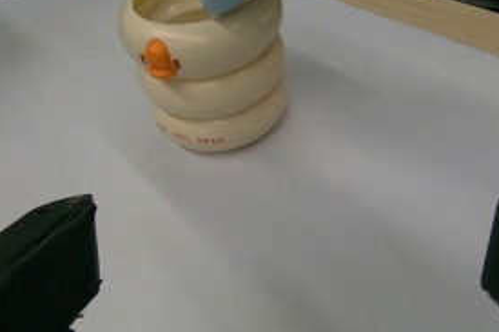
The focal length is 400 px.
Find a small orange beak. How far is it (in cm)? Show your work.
Location: (158, 58)
Endpoints: (147, 45), (170, 77)
Apparent size = sqrt((170 - 147)^2 + (77 - 45)^2) = 39 px
Real size ≈ 2.1 cm
Depth = focal length * real size / apparent size = 400 * 2.1 / 39 = 21.5 cm
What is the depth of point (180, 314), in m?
0.217
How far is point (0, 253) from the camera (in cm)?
6.2
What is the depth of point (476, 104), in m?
0.286
